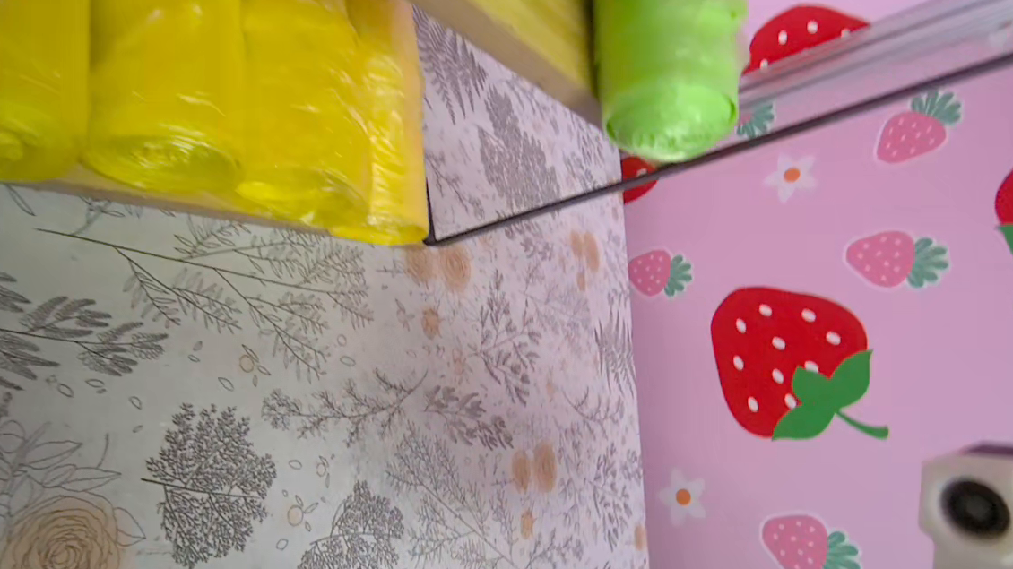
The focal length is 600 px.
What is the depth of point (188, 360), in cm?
25.4
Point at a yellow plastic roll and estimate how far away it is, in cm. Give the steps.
Location: (163, 19)
Endpoints: (93, 0), (239, 5)
Size in pixels = √((239 - 93)² + (5 - 0)²) = 146 px
Actual size ≈ 5.2 cm
Depth = focal length × actual size / size in pixels = 600 × 5.2 / 146 = 21.4 cm
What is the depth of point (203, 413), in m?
0.255
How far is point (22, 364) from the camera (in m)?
0.204
